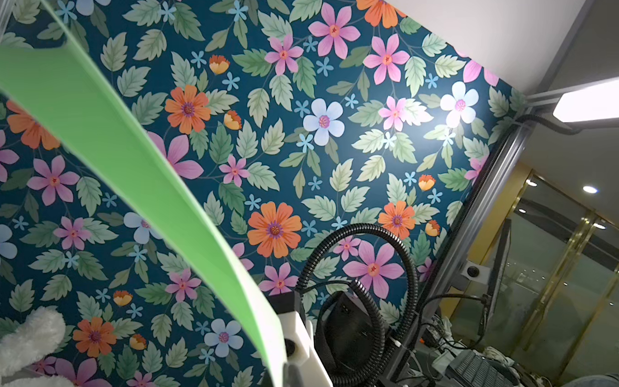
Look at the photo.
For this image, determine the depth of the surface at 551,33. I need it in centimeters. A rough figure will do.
71
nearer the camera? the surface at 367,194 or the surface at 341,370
surface at 341,370
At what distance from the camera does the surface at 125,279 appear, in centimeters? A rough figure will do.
62
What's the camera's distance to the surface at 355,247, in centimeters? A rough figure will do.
70
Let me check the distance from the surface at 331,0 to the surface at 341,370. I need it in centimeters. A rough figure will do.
61
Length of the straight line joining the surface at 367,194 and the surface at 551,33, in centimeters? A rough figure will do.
51
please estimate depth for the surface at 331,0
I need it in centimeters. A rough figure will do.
62
